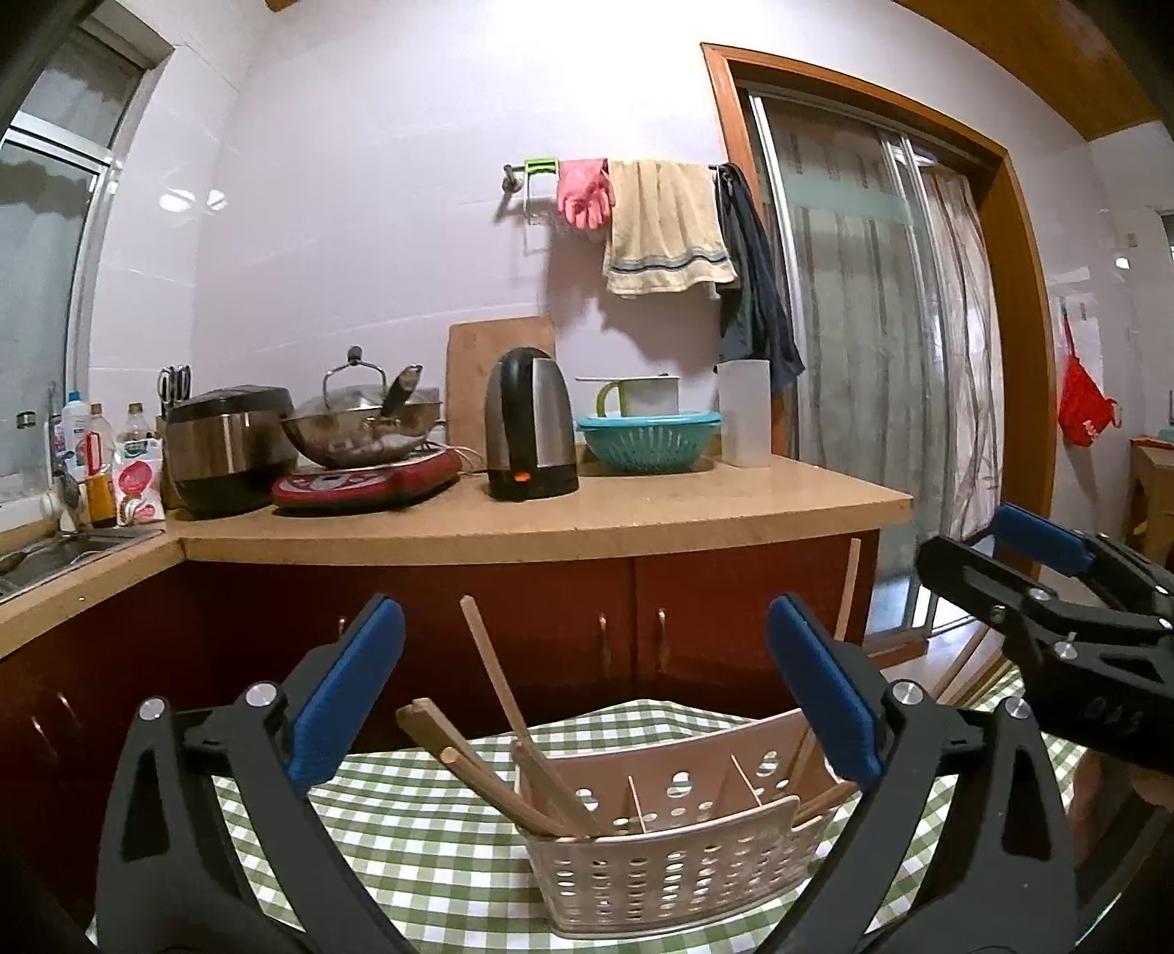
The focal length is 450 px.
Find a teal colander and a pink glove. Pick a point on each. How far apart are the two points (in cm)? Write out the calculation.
Teal colander: at (633, 445), depth ≈ 80.9 cm
Pink glove: at (585, 187), depth ≈ 86.6 cm
Offset across the image ≈ 59.5 cm
Depth offset = 86.6 − 80.9 = 5.7 cm
Total distance = √(offset across the image² + depth offset²) = √(59.5² + 5.7²) = 59.8 cm
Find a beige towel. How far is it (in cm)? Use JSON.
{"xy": [666, 243], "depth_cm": 92.2}
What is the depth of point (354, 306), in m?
1.01
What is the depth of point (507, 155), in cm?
96.0
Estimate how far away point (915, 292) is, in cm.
120.7
